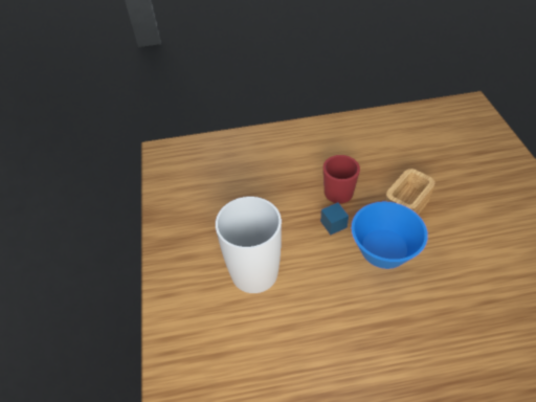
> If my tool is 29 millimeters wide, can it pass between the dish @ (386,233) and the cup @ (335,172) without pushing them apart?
yes
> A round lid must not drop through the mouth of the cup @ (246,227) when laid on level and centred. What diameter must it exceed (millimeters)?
about 82 millimeters
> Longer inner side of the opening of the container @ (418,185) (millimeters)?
about 67 millimeters
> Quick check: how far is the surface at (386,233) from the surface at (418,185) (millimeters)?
about 113 millimeters
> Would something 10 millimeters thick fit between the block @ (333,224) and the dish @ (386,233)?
yes
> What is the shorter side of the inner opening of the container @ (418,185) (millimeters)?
about 37 millimeters
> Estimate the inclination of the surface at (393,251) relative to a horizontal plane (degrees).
about 0 degrees
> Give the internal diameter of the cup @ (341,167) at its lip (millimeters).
about 52 millimeters
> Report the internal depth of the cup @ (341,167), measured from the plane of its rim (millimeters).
about 60 millimeters
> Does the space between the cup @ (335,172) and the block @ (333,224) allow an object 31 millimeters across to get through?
no
